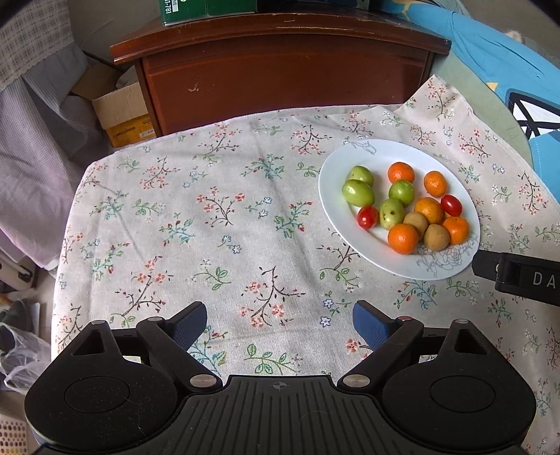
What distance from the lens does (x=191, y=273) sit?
233 millimetres

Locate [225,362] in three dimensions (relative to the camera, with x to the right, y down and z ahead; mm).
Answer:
(-45, 97, 190)

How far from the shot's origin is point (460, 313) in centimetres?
20.8

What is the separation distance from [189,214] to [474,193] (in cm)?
38.5

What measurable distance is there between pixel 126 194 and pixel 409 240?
32.6 centimetres

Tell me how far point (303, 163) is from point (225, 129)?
0.413ft

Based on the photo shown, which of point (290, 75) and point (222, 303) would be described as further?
point (290, 75)

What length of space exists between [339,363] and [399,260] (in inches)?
4.33

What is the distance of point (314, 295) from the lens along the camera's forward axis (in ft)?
0.737

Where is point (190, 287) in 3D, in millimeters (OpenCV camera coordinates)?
(-82, 42, 225)

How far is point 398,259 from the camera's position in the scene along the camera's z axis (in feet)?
0.755

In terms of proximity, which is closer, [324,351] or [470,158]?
[324,351]

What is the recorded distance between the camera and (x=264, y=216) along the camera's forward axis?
265 millimetres

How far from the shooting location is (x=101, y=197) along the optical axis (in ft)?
0.927

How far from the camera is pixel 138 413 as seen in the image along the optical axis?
0.043 meters

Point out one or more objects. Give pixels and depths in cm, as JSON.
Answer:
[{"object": "dark wooden cabinet", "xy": [280, 70], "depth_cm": 30.5}, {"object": "cardboard box", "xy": [123, 112], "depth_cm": 39.0}, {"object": "floral cloth", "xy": [217, 224], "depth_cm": 26.3}, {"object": "white plate", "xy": [336, 214], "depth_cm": 25.5}]

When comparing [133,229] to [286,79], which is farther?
[286,79]

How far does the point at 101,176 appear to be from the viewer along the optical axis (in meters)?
0.300
